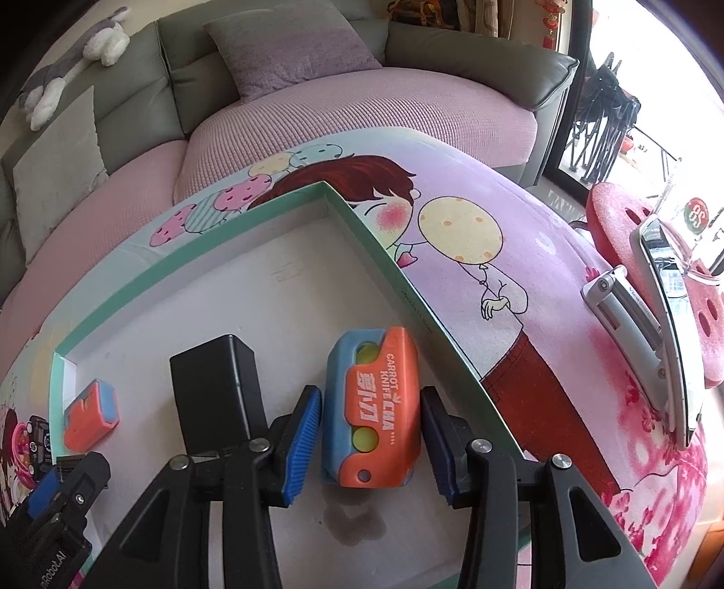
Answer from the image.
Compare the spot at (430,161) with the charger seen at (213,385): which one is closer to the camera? charger seen at (213,385)
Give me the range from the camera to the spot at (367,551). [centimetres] 9.5
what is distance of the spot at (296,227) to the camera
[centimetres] 18.8
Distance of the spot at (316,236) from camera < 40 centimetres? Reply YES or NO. YES
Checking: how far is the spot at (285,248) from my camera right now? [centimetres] 18.2
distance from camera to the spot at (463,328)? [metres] 0.140
